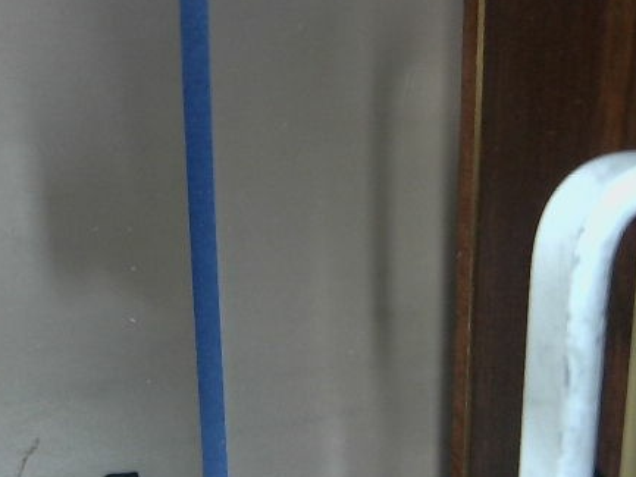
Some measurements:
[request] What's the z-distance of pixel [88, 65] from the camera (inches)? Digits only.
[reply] 9.0
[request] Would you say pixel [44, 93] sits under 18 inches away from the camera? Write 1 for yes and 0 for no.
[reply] 1
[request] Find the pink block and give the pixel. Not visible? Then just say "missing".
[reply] missing
